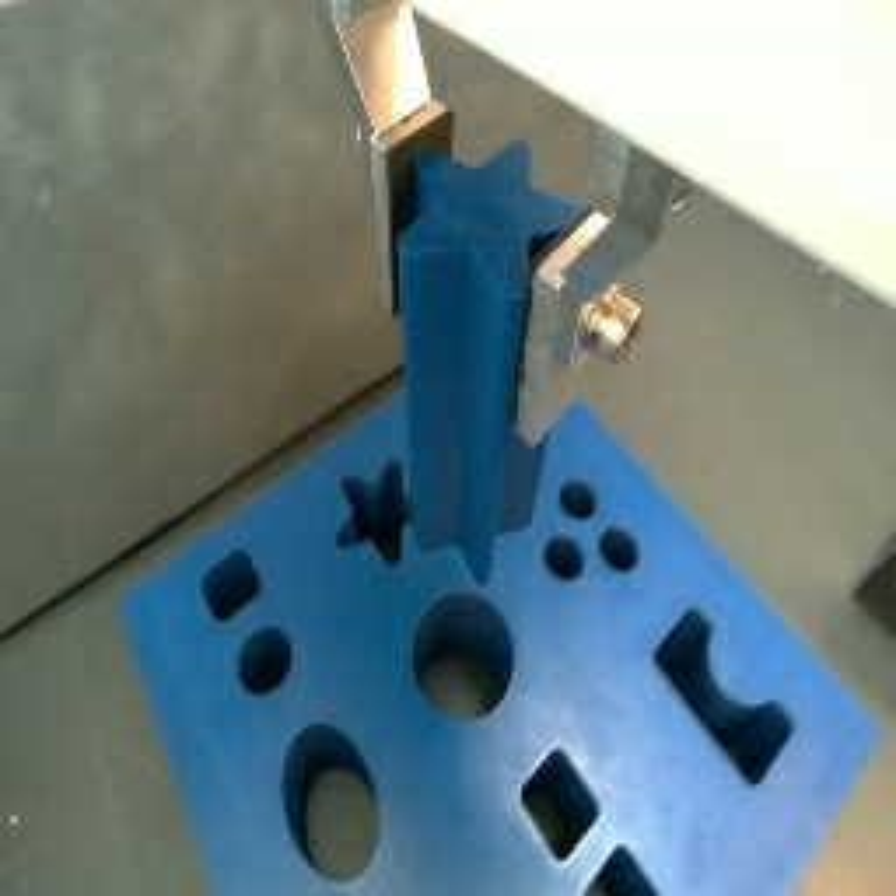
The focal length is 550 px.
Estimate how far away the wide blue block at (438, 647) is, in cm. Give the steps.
Actual size ≈ 28.4 cm
Opposite edges: (134, 647), (803, 647)
Apparent size = 803 - 134 = 669 px
Depth = focal length × actual size / apparent size = 550 × 28.4 / 669 = 23.3 cm
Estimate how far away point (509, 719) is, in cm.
21.7
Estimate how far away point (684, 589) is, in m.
0.245
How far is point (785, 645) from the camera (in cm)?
23.3
